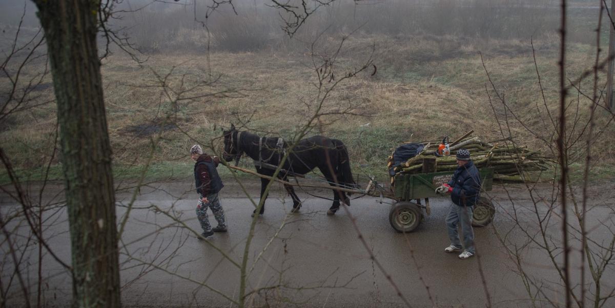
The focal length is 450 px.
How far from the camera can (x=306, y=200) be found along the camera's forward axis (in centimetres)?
902

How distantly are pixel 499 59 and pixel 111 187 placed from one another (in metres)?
22.5

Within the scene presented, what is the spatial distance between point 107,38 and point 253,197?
6.06 metres

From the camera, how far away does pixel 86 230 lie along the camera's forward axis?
237 centimetres

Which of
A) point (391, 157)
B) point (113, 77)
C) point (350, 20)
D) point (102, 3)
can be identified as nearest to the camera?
point (102, 3)

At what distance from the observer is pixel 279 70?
21.9 meters

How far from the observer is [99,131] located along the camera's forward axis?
2393mm

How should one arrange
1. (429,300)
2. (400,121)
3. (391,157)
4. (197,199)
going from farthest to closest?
(400,121) → (197,199) → (391,157) → (429,300)

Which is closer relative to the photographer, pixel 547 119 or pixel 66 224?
pixel 66 224

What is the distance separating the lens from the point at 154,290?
595 cm

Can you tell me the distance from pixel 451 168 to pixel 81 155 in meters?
6.04

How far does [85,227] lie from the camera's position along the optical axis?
2365 millimetres

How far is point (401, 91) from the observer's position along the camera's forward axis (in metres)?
17.1

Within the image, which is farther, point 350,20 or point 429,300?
point 350,20

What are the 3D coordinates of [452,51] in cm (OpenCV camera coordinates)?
(779, -553, 2394)

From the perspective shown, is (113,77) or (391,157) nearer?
(391,157)

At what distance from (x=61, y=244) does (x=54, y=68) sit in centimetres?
631

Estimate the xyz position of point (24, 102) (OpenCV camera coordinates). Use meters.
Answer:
(-2.44, -0.44, 3.83)

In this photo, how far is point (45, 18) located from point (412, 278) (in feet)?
17.0

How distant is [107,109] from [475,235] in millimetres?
13700

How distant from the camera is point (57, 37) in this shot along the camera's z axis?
229cm

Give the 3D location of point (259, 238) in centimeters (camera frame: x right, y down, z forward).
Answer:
(-81, 140, 740)

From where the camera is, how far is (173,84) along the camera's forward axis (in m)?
18.4
